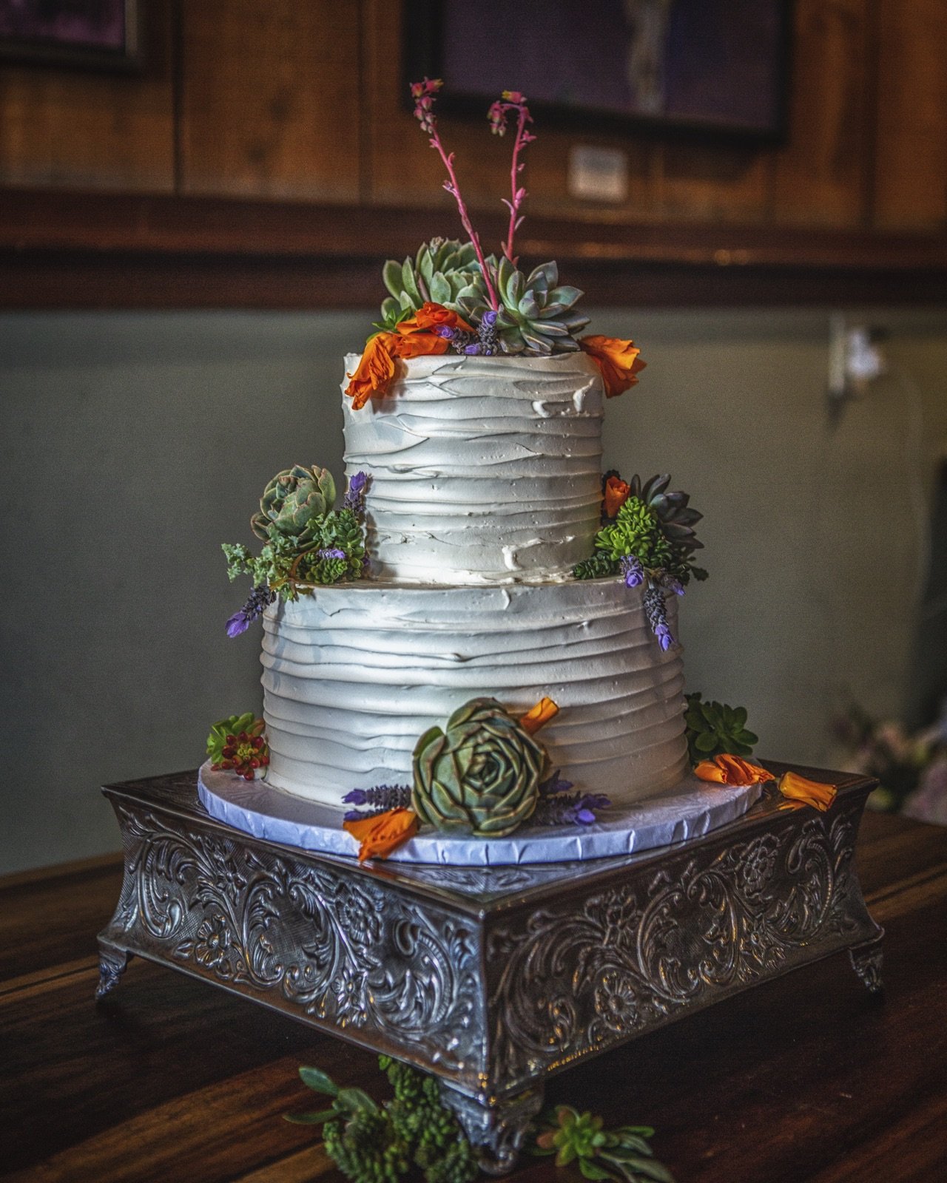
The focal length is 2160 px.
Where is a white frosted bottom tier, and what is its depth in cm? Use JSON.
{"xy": [455, 660], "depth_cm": 130.6}
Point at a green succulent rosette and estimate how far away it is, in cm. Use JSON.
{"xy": [477, 773], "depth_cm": 125.5}
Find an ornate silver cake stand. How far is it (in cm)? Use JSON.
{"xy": [488, 936], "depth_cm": 120.2}
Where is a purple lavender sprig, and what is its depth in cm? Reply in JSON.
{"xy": [570, 808], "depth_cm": 130.0}
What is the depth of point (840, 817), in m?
1.439
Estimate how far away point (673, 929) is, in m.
1.318
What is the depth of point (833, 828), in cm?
143.4
